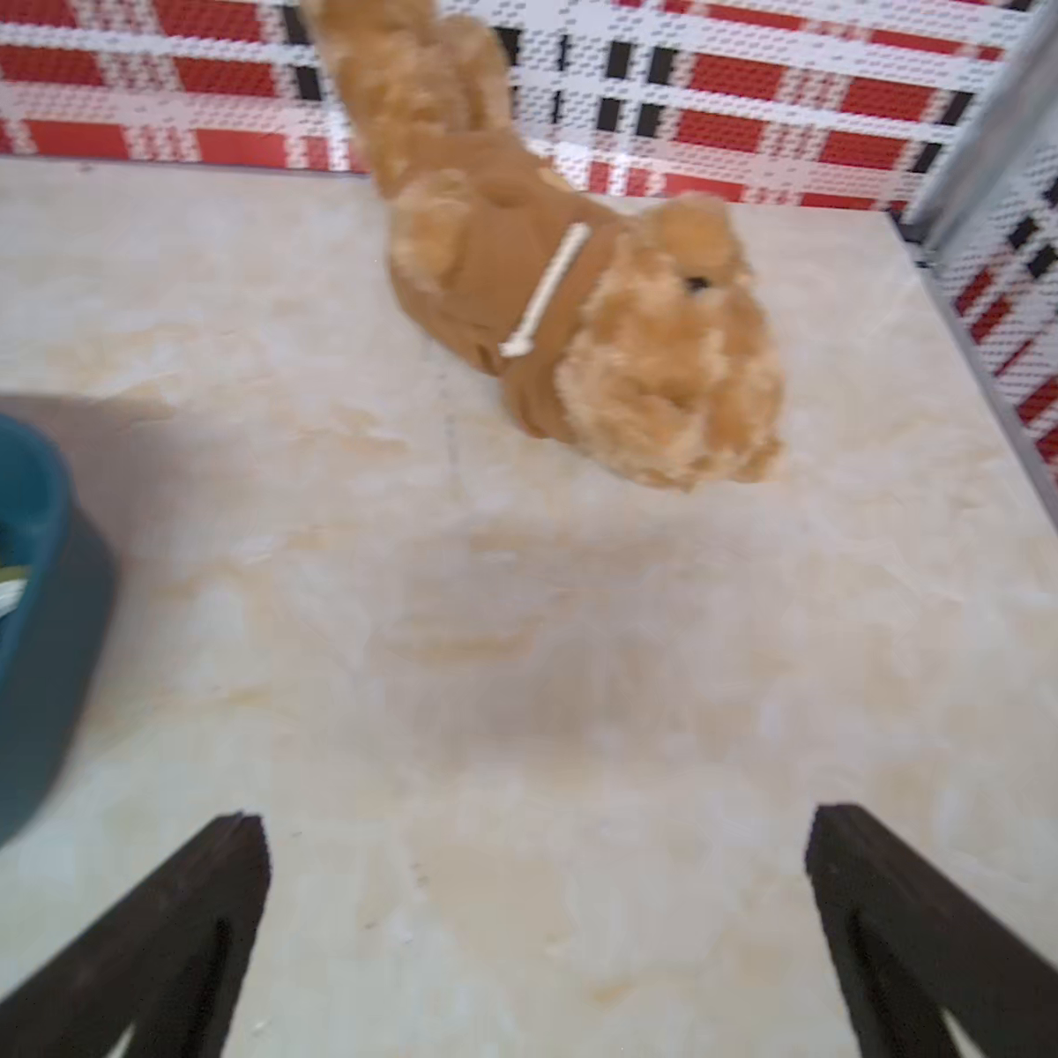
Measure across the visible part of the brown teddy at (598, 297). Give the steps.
Actual size ≈ 24.9 cm
Opposite edges: (348, 111), (775, 429)
Size in the image = √((775 − 348)² + (429 − 111)²) = 532 px
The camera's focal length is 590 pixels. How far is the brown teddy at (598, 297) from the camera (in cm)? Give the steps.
Distance from the camera = focal length × actual size / size in the image = 590 × 24.9 / 532 = 27.6 cm
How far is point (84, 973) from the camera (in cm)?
6.4
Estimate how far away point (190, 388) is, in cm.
34.0
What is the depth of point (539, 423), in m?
0.295
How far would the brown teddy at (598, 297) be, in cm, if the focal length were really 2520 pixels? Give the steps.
Distance from the camera = focal length × actual size / size in the image = 2520 × 24.9 / 532 = 117.9 cm
